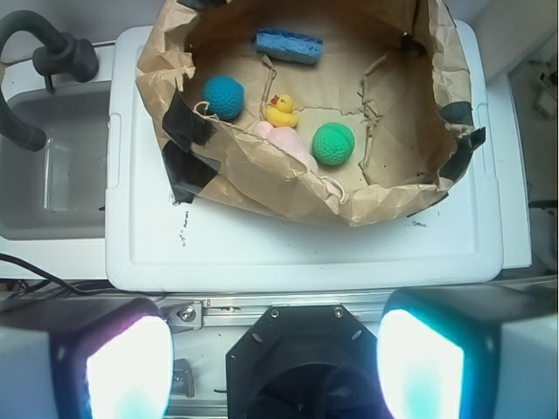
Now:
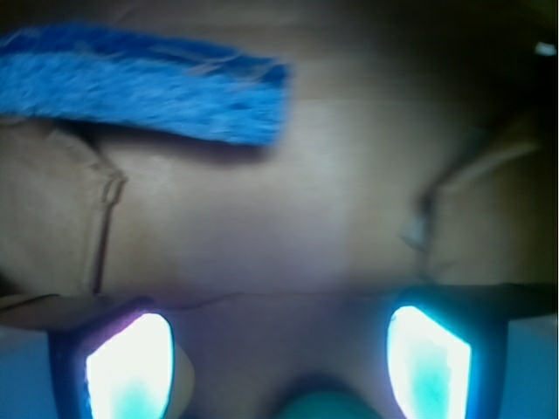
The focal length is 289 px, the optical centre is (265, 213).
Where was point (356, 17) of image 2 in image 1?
[341, 31]
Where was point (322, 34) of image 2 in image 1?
[331, 36]
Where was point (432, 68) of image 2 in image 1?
[366, 44]
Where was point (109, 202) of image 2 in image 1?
[269, 79]
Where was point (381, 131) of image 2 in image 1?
[349, 62]
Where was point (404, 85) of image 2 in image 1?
[357, 49]
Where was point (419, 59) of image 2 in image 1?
[361, 42]
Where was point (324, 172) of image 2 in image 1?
[331, 74]
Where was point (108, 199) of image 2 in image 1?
[269, 79]
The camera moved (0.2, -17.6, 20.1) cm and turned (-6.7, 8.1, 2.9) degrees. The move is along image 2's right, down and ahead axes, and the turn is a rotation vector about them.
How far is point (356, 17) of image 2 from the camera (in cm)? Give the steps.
In image 1: (341, 31)
Lens distortion: too large to triangulate
Depth ≈ 8.6 cm
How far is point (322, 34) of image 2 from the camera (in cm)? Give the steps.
In image 1: (331, 36)
Lens distortion: too large to triangulate
Depth ≈ 8.7 cm
